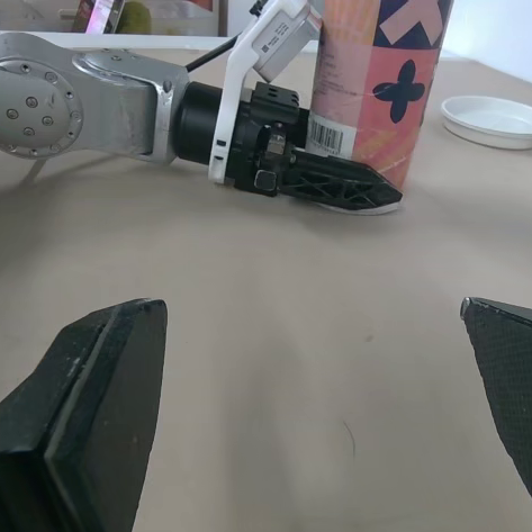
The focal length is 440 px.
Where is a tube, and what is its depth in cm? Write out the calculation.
Location: (379, 79)
Edges: (316, 68), (428, 96)
Span in pixels = √((428 - 316)² + (96 - 68)²) = 115 px
Real span ≈ 6.2 cm
Distance = focal length × real span / span in pixels = 440 × 6.2 / 115 = 23.7 cm
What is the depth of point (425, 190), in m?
0.32
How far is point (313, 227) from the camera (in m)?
0.26
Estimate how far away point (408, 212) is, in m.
0.29
